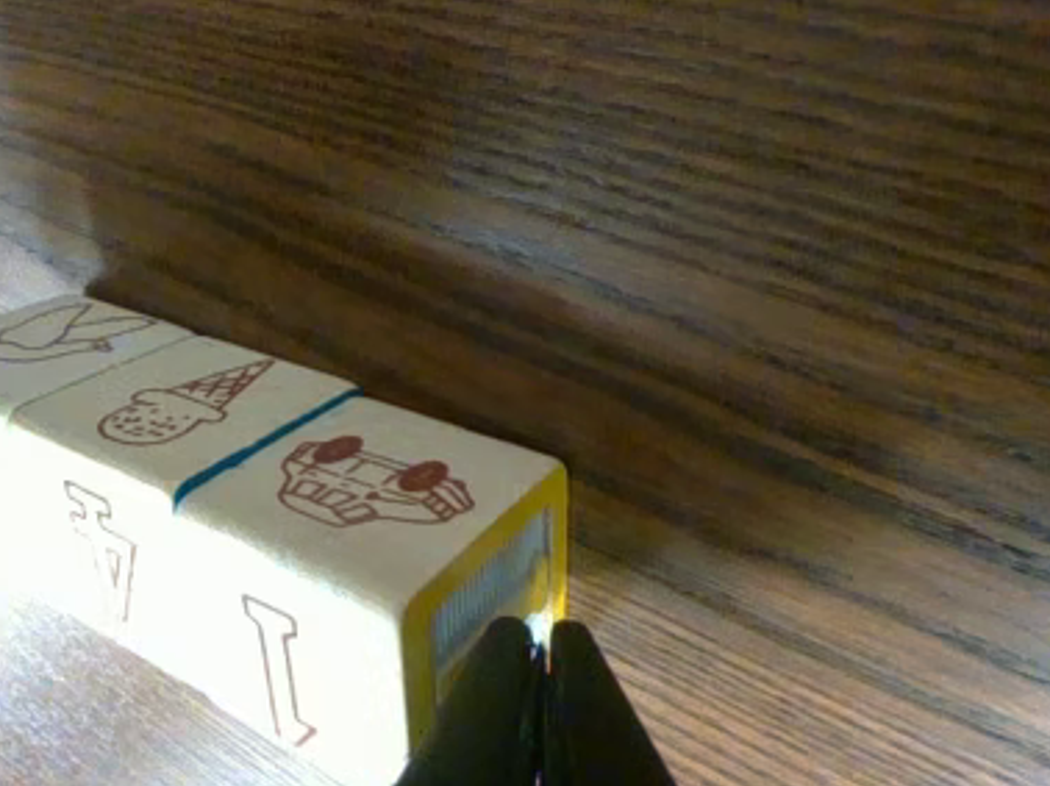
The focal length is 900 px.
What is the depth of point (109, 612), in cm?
10.9
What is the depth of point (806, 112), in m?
0.077
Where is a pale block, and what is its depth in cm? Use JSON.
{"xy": [370, 540], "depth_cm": 8.7}
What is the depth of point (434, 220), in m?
0.102
